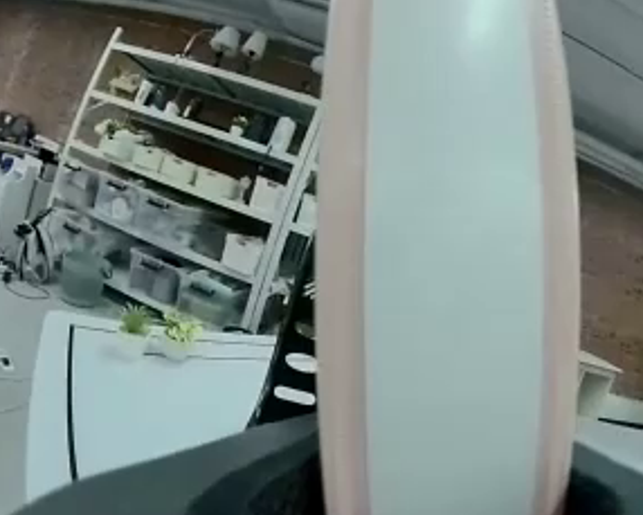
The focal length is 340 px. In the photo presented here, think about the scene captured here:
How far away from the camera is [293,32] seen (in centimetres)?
286.8

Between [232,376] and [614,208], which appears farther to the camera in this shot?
[614,208]

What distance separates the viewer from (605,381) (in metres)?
2.216

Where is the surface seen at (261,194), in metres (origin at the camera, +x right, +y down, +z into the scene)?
(-0.420, -0.431, 2.399)

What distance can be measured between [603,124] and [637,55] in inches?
45.08

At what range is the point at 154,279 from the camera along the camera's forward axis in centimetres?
253.5

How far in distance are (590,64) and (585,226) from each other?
1.590 m

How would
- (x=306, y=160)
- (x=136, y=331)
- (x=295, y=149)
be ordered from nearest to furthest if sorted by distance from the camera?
(x=136, y=331), (x=306, y=160), (x=295, y=149)

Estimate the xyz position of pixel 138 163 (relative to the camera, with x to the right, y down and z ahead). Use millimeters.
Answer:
(-1386, -673, 2485)

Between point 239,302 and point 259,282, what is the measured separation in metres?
0.205

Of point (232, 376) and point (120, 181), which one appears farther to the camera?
point (120, 181)

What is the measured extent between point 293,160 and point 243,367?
187.9 centimetres

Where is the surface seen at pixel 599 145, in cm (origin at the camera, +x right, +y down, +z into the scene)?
(228.6, -96.8, 213.7)

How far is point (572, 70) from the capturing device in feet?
6.504

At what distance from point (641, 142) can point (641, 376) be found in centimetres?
268.4

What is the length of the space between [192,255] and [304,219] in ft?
2.808

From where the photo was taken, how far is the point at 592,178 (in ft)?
8.510

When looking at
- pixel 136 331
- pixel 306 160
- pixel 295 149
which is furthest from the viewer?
pixel 295 149

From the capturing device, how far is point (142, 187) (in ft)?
8.091

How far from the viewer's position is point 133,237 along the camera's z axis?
2797 millimetres

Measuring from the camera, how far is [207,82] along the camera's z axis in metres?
2.701

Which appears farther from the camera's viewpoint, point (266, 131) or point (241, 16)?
point (241, 16)

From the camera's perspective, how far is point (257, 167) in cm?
290.3
